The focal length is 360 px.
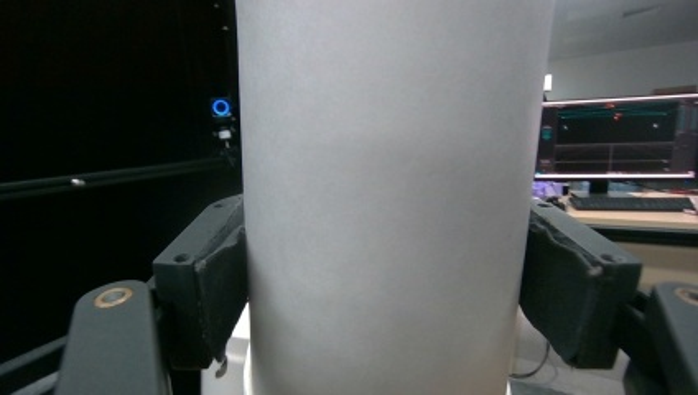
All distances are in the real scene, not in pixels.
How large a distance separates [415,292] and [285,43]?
4.7 cm

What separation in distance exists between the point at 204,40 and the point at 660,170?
1.908m

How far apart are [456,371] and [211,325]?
49 mm

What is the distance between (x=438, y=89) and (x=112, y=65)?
122.6cm

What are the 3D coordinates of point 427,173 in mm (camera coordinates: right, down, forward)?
(13, -4, 58)

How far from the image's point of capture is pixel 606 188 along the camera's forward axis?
1.592 meters

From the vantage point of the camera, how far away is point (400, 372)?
6.6cm

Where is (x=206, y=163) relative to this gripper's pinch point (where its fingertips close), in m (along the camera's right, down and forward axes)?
(-0.525, -0.129, 1.196)

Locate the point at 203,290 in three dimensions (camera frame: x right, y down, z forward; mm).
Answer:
(-27, 18, 67)

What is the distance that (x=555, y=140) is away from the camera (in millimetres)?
1601

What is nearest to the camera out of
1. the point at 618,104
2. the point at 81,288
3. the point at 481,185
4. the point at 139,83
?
the point at 481,185

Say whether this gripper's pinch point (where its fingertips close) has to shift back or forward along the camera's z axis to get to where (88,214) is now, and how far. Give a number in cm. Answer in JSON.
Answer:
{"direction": "forward", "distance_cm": 87.2}

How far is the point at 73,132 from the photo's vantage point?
94.1cm

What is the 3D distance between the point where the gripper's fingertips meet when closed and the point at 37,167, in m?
1.093

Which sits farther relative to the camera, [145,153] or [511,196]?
[145,153]

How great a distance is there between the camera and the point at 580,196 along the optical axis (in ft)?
5.182

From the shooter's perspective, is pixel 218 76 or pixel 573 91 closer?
pixel 218 76

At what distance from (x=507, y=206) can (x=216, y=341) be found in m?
0.063

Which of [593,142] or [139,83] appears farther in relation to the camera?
[593,142]

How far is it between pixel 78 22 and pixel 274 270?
1202 millimetres

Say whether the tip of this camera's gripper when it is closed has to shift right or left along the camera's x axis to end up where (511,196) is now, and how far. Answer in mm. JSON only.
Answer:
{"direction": "right", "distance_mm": 21}

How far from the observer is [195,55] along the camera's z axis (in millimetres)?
1252

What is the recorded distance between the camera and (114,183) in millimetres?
1039

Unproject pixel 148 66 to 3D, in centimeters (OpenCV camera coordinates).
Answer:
(-61.7, -40.6, 110.5)

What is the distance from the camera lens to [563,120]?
62.01 inches

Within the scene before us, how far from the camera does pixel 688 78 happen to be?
4.046 metres

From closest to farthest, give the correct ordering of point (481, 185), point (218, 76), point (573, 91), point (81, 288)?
point (481, 185) → point (81, 288) → point (218, 76) → point (573, 91)
